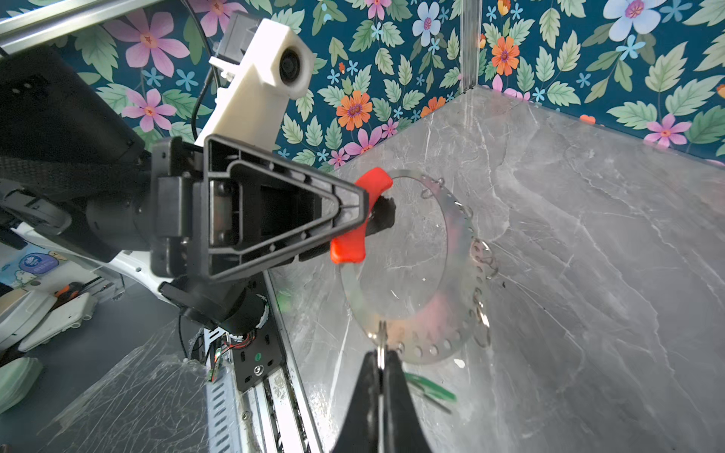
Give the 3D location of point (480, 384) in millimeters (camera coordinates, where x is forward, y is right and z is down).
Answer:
(304, 119, 186)

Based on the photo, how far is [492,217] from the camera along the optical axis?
448mm

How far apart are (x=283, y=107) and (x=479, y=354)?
0.337m

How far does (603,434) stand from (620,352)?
0.286ft

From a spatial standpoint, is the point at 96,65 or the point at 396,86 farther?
the point at 396,86

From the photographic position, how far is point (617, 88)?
501 mm

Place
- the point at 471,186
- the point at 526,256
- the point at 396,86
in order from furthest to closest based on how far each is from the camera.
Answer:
the point at 396,86, the point at 471,186, the point at 526,256

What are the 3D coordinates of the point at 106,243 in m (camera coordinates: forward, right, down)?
(0.163, -0.176, 0.015)

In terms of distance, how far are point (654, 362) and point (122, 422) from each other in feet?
2.254

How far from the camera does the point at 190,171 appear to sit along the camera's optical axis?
0.407ft

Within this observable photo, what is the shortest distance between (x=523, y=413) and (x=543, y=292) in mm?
145

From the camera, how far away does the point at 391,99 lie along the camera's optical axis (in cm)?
71.3

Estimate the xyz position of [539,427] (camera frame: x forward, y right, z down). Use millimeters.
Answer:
(270, 168, 208)

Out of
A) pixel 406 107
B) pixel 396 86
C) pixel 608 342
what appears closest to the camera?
pixel 608 342

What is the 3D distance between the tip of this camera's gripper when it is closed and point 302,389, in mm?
318

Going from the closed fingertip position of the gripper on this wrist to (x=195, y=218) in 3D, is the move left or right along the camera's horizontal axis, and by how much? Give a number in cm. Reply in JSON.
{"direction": "left", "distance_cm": 8.6}

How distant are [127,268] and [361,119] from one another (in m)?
0.564

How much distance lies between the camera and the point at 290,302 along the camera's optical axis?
1.422ft

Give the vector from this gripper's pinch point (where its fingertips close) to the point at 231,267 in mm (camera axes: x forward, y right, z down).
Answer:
(28, -71, -28)

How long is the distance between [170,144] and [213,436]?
38.4cm

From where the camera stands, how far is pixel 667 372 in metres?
0.273

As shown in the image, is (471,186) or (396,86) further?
(396,86)

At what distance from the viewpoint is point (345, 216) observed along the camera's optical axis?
11.6 cm

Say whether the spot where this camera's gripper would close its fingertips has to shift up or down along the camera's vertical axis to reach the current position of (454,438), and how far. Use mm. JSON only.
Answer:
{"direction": "down", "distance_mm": 176}

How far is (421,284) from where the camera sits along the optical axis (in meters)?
0.401

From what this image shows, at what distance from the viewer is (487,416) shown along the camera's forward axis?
28.4cm

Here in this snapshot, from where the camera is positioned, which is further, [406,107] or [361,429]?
[406,107]
